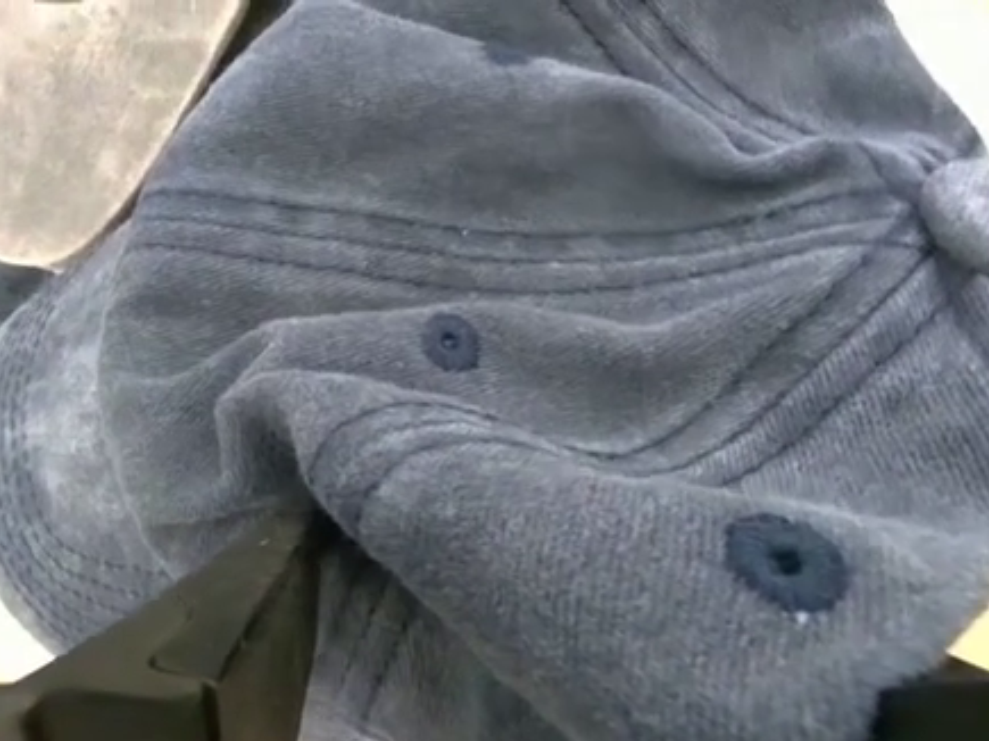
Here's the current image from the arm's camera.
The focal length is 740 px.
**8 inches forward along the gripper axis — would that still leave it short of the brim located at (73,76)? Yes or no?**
no

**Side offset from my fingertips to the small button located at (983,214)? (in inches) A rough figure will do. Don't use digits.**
right by three inches

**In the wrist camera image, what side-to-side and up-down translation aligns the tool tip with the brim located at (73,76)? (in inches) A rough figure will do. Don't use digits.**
left by four inches and up by three inches

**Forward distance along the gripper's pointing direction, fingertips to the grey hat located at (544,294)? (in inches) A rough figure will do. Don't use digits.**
one inch

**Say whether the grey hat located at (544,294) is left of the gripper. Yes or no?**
no

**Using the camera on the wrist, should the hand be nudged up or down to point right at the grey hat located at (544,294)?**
up

